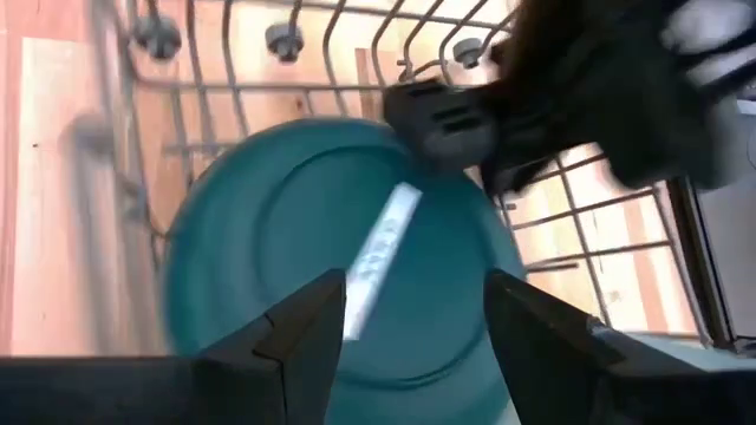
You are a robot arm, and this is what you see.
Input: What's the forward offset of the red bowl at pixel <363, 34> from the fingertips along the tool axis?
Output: no red bowl in view
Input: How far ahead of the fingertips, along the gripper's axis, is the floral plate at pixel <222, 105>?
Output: not in frame
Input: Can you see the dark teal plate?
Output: yep
